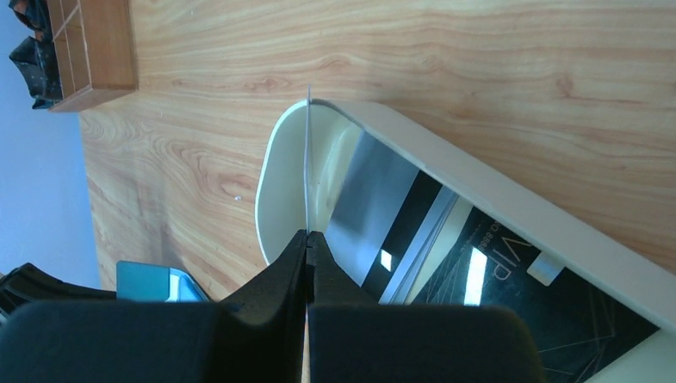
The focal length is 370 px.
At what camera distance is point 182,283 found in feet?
1.290

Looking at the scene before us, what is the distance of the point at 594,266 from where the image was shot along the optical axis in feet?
0.340

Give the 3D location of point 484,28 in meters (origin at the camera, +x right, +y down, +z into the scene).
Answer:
(0.057, -0.063, 0.145)

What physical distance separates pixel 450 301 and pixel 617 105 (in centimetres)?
9.6

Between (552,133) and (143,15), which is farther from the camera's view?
(143,15)

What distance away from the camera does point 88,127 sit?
2.101 feet

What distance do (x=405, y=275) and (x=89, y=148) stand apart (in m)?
0.694

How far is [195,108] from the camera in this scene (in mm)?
328

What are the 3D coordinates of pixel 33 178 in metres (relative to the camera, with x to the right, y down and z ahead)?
(-0.569, -0.024, 0.665)

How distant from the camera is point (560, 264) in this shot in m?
0.130

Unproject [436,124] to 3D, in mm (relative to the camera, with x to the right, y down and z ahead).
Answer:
(43, -30, 166)

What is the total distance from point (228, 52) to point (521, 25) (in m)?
0.211

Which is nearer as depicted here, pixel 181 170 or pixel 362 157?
pixel 362 157

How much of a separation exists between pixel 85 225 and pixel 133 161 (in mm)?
376

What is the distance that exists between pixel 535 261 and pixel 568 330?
0.084ft

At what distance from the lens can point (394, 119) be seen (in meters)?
0.160

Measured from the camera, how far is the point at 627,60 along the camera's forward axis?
0.117 meters

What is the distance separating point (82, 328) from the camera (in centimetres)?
3.1

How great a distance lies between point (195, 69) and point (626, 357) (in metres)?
0.335

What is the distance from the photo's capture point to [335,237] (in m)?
0.207

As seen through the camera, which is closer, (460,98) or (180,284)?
(460,98)

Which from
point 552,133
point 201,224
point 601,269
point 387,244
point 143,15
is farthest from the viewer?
point 143,15

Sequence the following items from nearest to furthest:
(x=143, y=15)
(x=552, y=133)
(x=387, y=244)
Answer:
(x=552, y=133), (x=387, y=244), (x=143, y=15)
